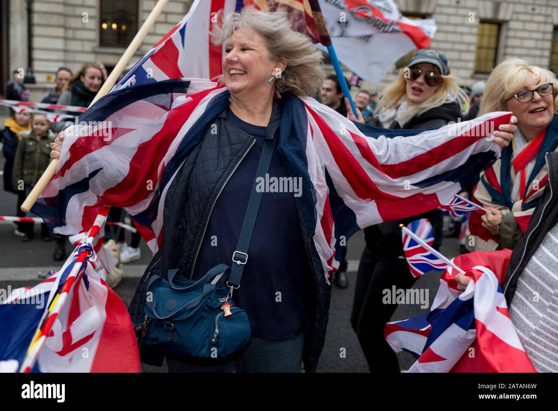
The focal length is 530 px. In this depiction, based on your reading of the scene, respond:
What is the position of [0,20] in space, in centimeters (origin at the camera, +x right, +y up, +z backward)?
(-967, 640, -1841)

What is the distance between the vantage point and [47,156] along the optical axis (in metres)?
6.23

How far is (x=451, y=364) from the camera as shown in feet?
7.00

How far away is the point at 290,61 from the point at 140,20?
17.7 m

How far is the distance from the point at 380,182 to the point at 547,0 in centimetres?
2377

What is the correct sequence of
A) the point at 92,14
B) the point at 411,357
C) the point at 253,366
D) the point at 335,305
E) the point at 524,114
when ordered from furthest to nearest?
the point at 92,14, the point at 335,305, the point at 411,357, the point at 524,114, the point at 253,366

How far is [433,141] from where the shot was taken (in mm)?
2457

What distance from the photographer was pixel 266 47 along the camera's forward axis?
7.57 feet

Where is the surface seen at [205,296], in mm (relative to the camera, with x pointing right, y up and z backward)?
(-277, -346, -2008)

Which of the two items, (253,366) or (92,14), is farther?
(92,14)

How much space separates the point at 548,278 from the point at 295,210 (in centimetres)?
98

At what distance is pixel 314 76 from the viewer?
2.49 meters

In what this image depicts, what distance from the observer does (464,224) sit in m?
6.73

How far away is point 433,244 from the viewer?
3.00m

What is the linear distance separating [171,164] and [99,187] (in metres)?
0.38

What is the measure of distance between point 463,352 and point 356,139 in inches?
39.7

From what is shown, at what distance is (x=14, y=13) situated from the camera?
56.9ft

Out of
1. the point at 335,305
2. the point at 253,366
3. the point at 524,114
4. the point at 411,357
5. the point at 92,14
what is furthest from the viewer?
the point at 92,14

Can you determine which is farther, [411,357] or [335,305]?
[335,305]

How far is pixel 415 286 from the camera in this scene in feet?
18.4

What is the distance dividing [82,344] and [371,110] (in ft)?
22.7

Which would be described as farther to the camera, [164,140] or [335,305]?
[335,305]

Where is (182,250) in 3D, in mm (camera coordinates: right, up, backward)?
(-401, -186, -2203)
